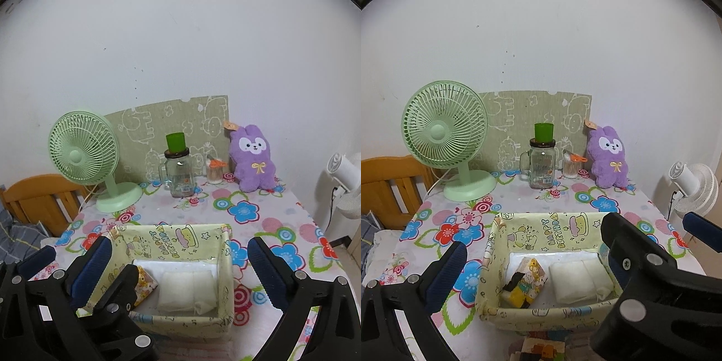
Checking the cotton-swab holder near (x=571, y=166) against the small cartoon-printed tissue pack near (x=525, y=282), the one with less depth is the small cartoon-printed tissue pack.
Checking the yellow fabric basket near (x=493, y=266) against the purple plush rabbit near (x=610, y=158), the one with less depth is the yellow fabric basket.
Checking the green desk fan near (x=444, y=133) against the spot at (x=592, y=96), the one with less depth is the green desk fan near (x=444, y=133).
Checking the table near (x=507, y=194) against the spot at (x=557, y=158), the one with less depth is the table near (x=507, y=194).
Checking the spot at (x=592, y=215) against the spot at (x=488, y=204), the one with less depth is the spot at (x=592, y=215).
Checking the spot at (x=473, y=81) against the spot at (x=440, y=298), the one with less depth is the spot at (x=440, y=298).
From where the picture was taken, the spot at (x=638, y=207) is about 43.7 centimeters away.
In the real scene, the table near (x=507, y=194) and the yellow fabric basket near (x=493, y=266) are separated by 30.4 centimeters, point to point.
